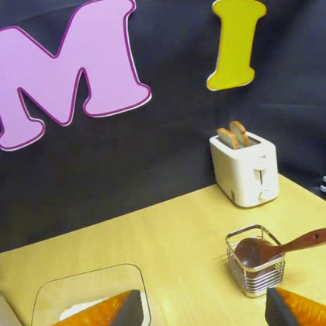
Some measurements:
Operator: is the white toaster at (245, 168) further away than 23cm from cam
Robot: yes
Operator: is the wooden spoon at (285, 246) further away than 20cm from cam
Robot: yes
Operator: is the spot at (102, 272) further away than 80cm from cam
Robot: no
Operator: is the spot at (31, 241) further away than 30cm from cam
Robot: yes
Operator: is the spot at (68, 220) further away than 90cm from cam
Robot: no
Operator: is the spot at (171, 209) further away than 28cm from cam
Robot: yes
